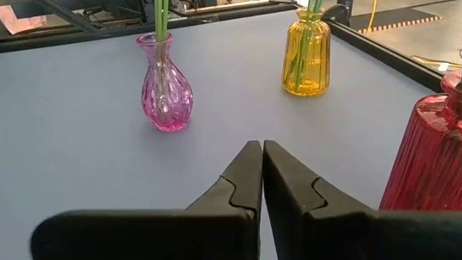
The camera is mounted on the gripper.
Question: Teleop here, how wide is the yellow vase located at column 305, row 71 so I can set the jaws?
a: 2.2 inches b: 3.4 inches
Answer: a

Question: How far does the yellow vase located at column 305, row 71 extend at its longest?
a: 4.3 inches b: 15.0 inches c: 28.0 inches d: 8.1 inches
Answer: a

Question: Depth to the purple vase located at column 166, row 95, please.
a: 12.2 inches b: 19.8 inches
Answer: a

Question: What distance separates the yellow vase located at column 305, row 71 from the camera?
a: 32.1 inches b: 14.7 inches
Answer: b

